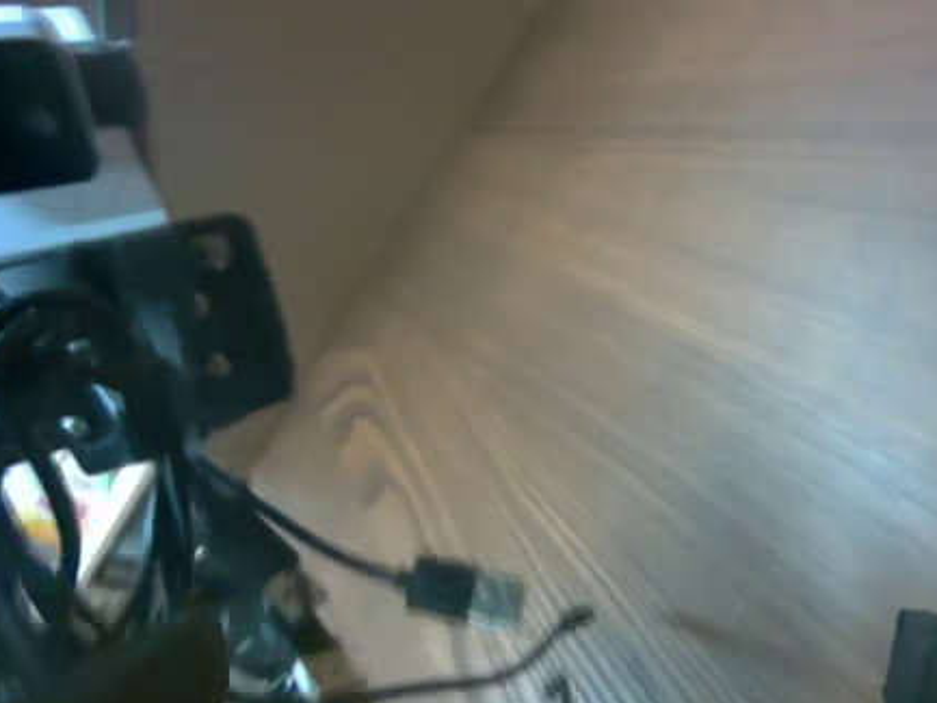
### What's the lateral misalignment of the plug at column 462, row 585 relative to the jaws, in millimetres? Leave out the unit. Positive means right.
-27

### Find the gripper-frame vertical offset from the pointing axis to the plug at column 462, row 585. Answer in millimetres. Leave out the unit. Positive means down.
47

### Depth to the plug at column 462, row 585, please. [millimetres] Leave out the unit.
175

